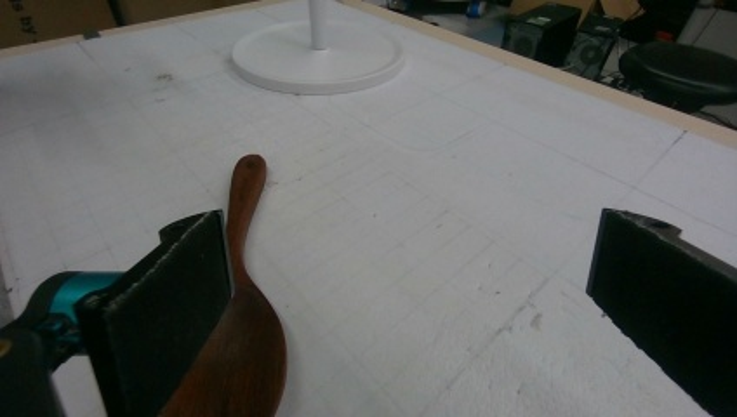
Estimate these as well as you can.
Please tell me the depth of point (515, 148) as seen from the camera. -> ~32 cm
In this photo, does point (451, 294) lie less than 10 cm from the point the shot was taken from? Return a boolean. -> False
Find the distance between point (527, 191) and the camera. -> ~28 cm
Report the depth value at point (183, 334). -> ~7 cm
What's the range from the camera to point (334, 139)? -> ~33 cm
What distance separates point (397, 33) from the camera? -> ~54 cm
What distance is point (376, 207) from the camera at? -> ~27 cm
